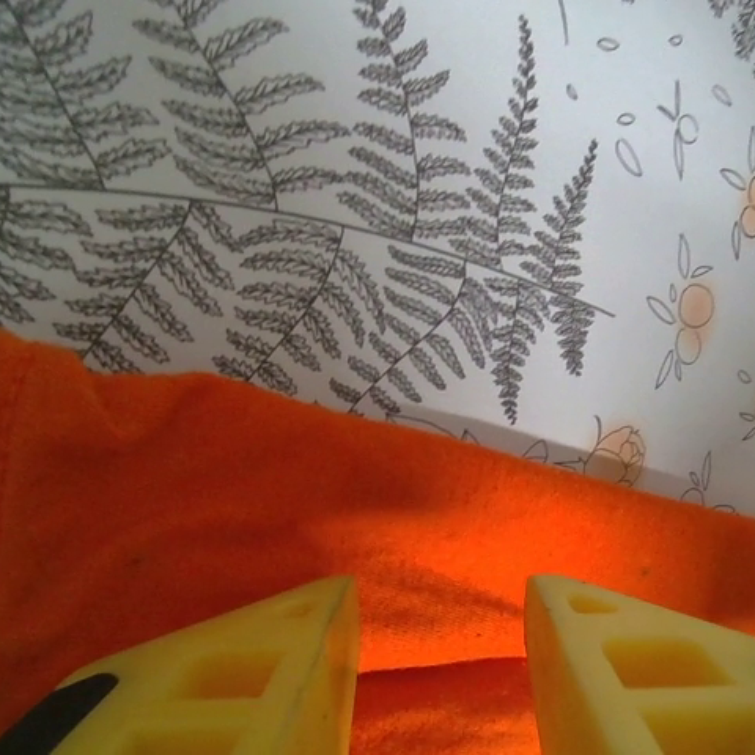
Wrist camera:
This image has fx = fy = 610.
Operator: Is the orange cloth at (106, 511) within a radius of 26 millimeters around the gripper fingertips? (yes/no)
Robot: no
